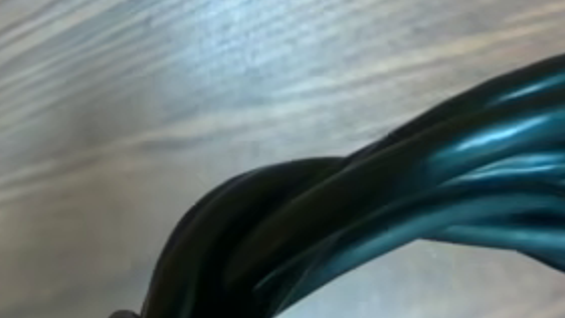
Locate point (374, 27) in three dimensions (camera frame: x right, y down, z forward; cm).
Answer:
(5.2, -7.6, 38.0)

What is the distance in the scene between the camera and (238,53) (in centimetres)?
36.8

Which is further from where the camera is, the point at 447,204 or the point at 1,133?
the point at 1,133

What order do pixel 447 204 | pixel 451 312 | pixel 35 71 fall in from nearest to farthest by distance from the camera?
1. pixel 447 204
2. pixel 35 71
3. pixel 451 312

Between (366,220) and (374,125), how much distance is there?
1.005 feet

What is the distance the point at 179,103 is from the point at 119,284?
109 millimetres

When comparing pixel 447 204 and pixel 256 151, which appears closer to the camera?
pixel 447 204

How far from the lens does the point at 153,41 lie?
14.14 inches

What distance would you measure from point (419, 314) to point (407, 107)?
0.122 meters

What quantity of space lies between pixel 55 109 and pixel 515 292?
11.41 inches

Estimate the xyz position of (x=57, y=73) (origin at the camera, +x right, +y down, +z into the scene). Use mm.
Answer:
(-126, -48, 352)

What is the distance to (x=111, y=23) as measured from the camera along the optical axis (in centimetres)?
35.4

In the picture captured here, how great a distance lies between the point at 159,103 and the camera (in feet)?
1.193

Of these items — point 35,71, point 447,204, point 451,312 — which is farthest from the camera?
point 451,312

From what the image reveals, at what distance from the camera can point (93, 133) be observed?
0.359 meters

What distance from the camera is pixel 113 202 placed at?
1.199 ft

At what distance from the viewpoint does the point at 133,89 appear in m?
0.360

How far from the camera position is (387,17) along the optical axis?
380mm

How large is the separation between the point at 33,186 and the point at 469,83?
25.7 centimetres

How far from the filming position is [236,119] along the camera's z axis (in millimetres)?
372

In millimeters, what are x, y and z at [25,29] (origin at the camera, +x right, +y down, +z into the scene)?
(-143, -72, 346)

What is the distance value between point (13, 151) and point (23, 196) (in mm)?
26

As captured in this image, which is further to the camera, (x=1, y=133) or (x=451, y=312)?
(x=451, y=312)
